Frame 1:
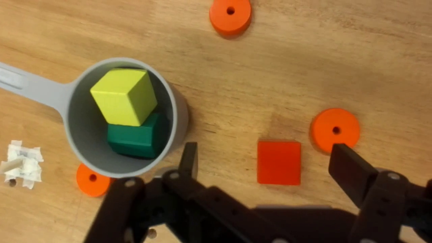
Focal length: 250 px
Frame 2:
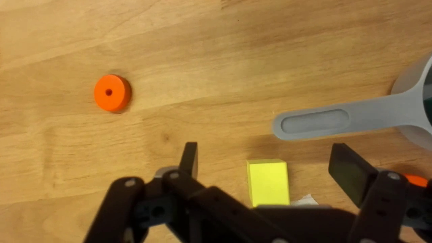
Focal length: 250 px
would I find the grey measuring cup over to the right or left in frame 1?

left

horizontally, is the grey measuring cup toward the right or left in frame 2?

right

